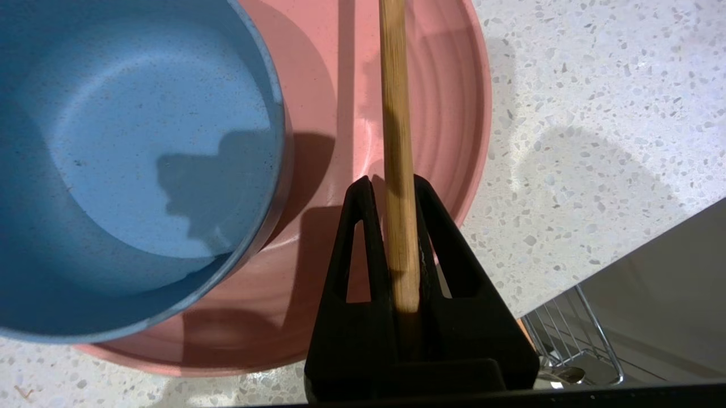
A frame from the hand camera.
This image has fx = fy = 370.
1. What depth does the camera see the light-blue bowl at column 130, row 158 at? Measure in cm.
15.3 centimetres
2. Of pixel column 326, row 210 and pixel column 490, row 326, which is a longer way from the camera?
pixel column 326, row 210
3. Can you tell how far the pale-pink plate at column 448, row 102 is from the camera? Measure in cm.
15.1 centimetres
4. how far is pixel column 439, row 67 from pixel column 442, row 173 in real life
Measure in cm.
4.5 centimetres
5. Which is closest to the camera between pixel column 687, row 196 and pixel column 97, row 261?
pixel column 97, row 261
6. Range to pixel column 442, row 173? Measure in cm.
14.8 centimetres
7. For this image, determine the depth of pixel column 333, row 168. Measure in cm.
15.8 centimetres
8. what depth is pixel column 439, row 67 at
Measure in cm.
15.3 centimetres
